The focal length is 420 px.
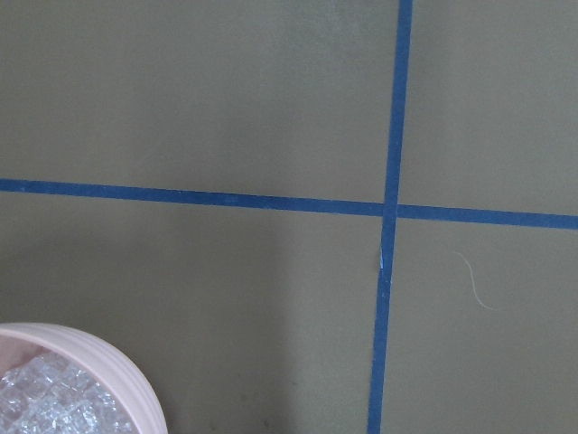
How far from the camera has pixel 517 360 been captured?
0.315 metres

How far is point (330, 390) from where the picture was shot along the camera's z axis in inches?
12.73

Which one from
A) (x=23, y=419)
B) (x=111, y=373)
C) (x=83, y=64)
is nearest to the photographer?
(x=111, y=373)

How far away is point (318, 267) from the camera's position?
321 mm

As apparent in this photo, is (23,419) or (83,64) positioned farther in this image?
(83,64)

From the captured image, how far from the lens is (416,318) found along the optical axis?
1.042 ft

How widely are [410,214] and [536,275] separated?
10.3cm

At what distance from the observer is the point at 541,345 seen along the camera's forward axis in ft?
1.028

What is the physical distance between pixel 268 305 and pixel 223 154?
4.80 inches

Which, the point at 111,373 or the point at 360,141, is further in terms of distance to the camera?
the point at 360,141

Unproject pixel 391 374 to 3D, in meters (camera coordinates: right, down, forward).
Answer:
(0.078, 0.122, 0.320)

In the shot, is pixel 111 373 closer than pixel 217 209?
Yes

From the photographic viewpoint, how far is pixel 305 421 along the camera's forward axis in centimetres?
32.5

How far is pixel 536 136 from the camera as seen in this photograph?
1.012 feet

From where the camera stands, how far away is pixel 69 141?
0.329 metres

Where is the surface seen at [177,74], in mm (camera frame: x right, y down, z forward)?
(-87, -109, 322)

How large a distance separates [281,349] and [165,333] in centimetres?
9.2

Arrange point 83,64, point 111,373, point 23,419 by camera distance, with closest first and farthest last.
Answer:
point 111,373 → point 23,419 → point 83,64

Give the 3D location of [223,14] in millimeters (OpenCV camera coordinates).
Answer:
(-51, -154, 319)

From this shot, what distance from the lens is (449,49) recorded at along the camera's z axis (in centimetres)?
31.0

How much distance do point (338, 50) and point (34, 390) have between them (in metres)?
0.331

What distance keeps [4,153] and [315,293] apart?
10.67 inches

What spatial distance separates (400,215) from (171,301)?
0.190m
